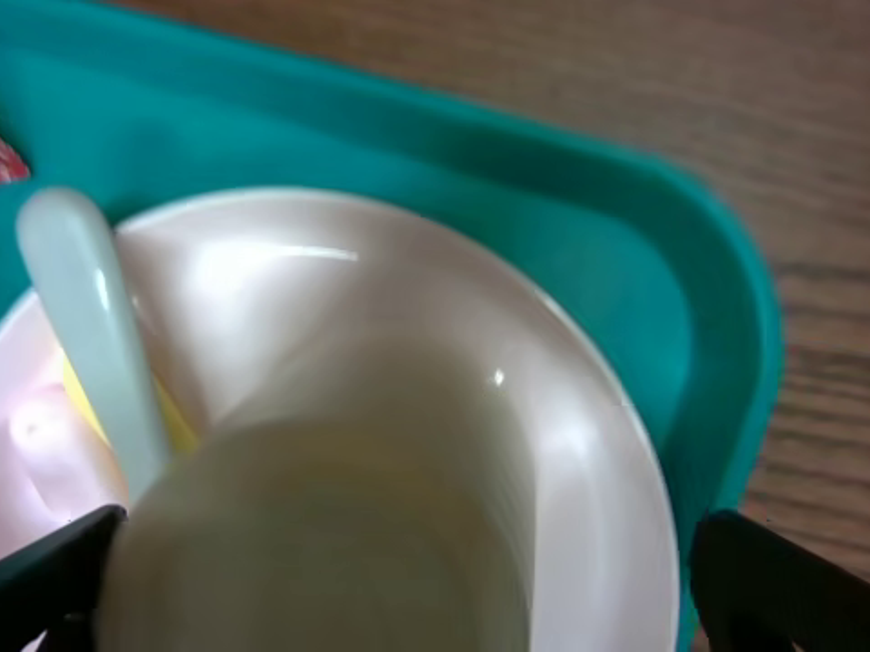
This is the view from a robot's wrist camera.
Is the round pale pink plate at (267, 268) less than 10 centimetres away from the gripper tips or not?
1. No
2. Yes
2
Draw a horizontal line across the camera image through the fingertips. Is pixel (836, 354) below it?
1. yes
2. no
2
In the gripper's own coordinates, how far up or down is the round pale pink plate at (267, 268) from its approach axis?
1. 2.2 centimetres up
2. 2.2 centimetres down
1
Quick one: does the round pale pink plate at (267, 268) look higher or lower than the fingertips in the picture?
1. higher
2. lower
1
